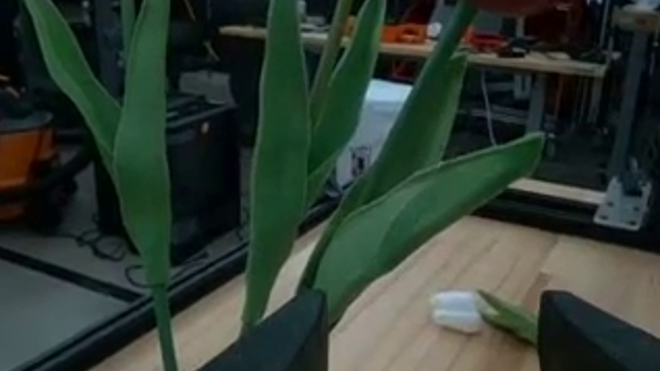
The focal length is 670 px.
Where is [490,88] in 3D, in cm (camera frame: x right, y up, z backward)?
(79.6, 48.0, -328.4)

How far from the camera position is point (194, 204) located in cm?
255.5

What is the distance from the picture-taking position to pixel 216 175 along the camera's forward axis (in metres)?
2.657

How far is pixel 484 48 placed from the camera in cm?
287.3

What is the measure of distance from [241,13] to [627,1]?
182.7 centimetres

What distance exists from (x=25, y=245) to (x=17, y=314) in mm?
530

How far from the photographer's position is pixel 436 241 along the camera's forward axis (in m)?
0.721

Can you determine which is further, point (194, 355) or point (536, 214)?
point (536, 214)

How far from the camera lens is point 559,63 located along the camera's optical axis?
2.674 metres

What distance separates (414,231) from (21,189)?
9.246 ft

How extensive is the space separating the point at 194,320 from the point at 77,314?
1741mm

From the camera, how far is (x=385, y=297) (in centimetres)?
59.8

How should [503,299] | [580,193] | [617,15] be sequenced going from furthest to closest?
[617,15]
[580,193]
[503,299]

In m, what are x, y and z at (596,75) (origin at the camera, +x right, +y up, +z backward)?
(1.083, 0.447, -2.668)

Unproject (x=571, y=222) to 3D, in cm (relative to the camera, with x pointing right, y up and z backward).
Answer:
(27.6, -4.2, -74.6)

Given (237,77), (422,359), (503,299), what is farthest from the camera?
(237,77)

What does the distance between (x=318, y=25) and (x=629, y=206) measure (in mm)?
2718

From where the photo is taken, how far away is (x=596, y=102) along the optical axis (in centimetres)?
334.9

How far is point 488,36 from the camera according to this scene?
3084 mm

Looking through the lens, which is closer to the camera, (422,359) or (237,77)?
(422,359)

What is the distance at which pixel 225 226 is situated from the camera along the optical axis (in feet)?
9.057

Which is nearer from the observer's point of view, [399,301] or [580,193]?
[399,301]

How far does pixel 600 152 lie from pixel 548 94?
493 mm
